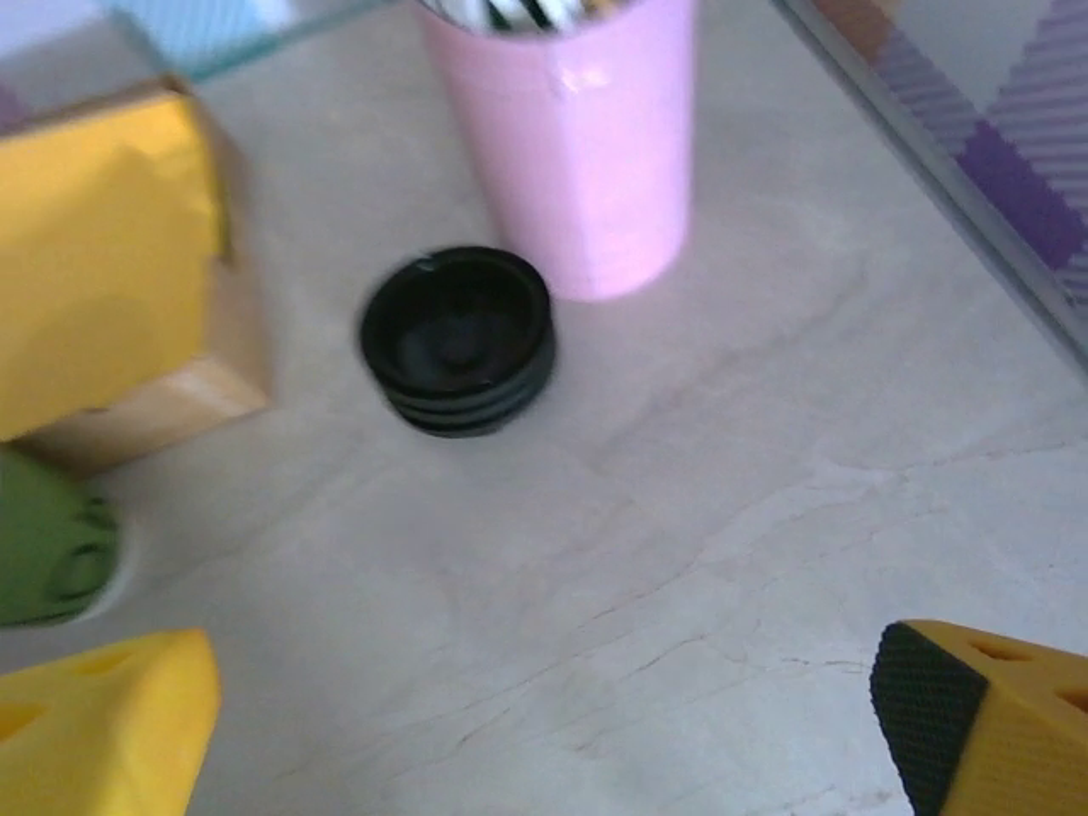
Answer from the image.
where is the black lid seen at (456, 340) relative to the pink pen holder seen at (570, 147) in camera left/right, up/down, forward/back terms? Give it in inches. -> left by 2.0 inches; down by 2.6 inches; forward by 2.6 inches
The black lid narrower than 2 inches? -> no
